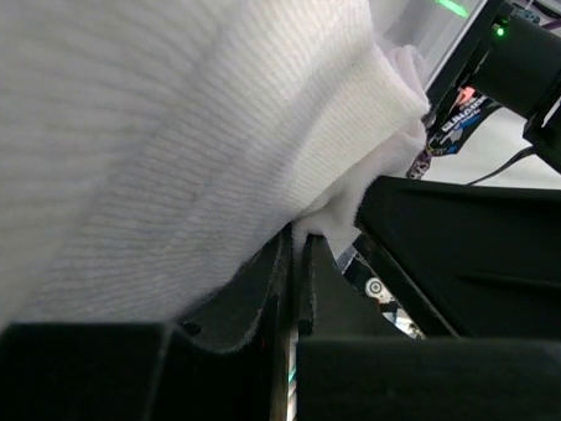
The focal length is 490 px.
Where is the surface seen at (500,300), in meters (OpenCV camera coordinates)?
(0.057, 0.023, 0.122)

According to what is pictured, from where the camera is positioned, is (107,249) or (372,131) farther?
(372,131)

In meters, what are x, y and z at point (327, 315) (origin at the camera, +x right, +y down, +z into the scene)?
(0.008, 0.018, 0.083)

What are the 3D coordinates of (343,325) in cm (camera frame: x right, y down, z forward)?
(1.0, 1.8, 7.9)

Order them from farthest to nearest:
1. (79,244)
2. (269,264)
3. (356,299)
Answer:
(269,264) > (356,299) > (79,244)

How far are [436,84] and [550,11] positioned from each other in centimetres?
42.2

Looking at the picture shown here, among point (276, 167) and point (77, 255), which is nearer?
point (77, 255)

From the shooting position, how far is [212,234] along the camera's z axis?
0.338ft

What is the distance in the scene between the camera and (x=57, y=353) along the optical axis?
35 mm

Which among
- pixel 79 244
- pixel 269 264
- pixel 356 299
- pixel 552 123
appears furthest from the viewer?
pixel 552 123

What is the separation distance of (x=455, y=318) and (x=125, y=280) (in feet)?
0.268

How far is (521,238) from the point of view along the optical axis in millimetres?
124

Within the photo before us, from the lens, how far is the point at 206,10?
0.217 ft

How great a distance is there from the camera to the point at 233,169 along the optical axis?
0.312 feet

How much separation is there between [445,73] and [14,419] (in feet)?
1.083

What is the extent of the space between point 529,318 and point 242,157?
83 mm

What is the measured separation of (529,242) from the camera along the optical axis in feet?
0.406

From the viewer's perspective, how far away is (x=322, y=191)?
0.448ft

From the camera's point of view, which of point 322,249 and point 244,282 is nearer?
point 244,282

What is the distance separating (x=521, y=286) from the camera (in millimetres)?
120

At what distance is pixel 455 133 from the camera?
2.635 ft

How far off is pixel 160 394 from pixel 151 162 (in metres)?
0.044

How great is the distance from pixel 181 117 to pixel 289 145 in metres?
0.041
